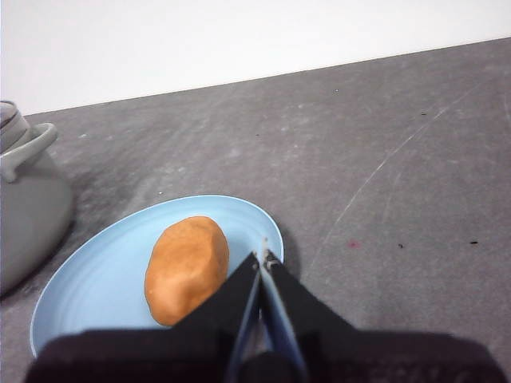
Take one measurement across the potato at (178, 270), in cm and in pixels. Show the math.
Physical size: about 7.5 cm
Opposite edges: (145, 297), (223, 234)
Apparent size = sqrt((223 - 145)^2 + (297 - 234)^2) = 100 px
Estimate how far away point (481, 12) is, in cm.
62.8
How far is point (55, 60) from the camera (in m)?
0.815
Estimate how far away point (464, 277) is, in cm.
25.3
